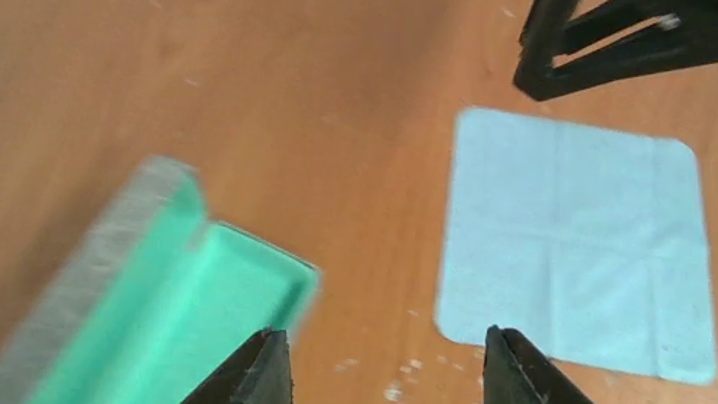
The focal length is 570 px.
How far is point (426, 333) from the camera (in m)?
0.277
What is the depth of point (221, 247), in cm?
29.1
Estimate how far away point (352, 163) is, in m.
0.318
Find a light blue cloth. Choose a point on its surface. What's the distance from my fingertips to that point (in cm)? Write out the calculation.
Where the fingertips would meet: pixel (385, 365), depth ≈ 9.5 cm
Light blue cloth: pixel (577, 243), depth ≈ 30.1 cm
Forward = object depth − fingertip depth = 30.1 − 9.5 = 20.6 cm
Right of the fingertips ≈ 10.5 cm
Down from the fingertips ≈ 1.1 cm
Distance = √(forward² + right² + down²) = √(20.6² + 10.5² + 1.1²) = 23.1 cm
